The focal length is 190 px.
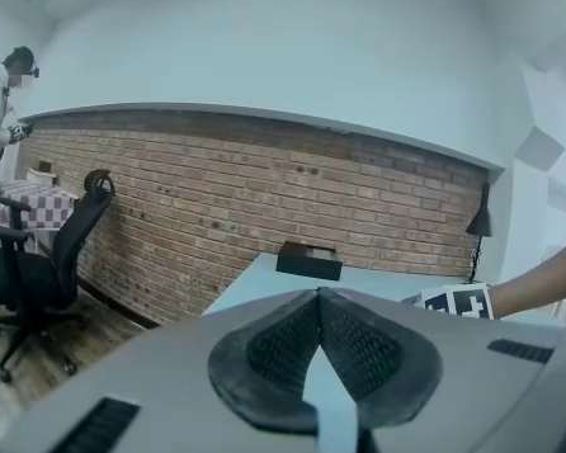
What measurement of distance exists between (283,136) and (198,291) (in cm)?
96.7

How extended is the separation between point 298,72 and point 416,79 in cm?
60.3

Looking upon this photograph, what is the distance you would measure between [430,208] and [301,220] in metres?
0.693

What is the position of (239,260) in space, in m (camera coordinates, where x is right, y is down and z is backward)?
(-0.227, 0.179, -1.009)

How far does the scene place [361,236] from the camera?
0.903 meters

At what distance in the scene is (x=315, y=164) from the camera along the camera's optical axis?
89.3cm

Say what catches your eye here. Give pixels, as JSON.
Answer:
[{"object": "office chair", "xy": [36, 267]}]

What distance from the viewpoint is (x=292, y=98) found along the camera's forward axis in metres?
0.743

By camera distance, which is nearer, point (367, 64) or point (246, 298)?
point (246, 298)

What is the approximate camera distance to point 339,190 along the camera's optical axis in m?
0.892

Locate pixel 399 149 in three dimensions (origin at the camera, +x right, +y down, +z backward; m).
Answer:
(0.593, -0.389, -0.816)

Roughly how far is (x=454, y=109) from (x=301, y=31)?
0.913 meters

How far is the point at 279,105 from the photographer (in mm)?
756

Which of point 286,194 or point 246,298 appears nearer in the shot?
point 246,298

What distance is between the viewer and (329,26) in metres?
0.655

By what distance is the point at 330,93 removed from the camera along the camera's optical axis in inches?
28.10

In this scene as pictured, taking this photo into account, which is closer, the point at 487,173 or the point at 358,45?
the point at 358,45

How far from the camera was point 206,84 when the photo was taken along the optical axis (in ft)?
2.599
